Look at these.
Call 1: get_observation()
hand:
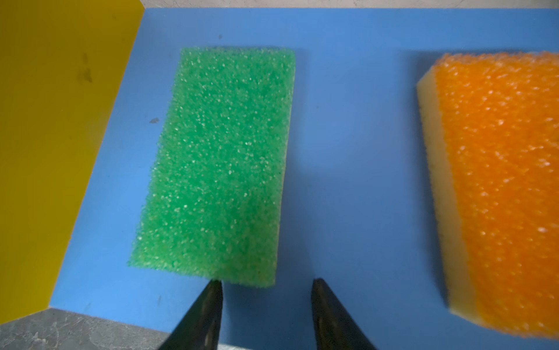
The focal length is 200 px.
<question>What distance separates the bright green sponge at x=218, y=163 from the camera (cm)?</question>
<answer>9.8 cm.</answer>
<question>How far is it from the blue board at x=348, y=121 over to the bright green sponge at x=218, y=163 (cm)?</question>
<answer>8.0 cm.</answer>
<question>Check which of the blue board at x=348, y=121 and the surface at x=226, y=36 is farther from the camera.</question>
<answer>The surface at x=226, y=36.</answer>
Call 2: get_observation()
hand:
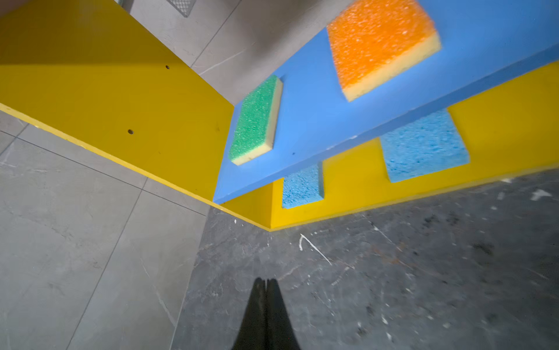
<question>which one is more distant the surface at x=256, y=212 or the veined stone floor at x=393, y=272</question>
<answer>The surface at x=256, y=212.</answer>
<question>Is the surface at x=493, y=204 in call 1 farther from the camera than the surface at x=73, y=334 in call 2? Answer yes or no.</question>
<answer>No.</answer>
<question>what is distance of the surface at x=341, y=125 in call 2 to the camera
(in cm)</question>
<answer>17.9 cm.</answer>
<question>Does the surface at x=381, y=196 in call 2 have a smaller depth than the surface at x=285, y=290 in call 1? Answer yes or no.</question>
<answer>No.</answer>
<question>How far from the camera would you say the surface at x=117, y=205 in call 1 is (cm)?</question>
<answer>12.0 cm.</answer>
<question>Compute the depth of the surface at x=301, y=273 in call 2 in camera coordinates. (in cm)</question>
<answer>30.3 cm.</answer>
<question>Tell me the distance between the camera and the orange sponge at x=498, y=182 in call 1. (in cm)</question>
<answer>8.5 cm.</answer>
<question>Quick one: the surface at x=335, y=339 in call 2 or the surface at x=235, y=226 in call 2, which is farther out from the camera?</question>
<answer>The surface at x=235, y=226 in call 2.</answer>
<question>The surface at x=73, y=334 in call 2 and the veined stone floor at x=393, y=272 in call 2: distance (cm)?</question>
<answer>61.9 cm.</answer>
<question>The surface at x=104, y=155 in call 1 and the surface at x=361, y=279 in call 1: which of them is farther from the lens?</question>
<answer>The surface at x=104, y=155 in call 1.</answer>
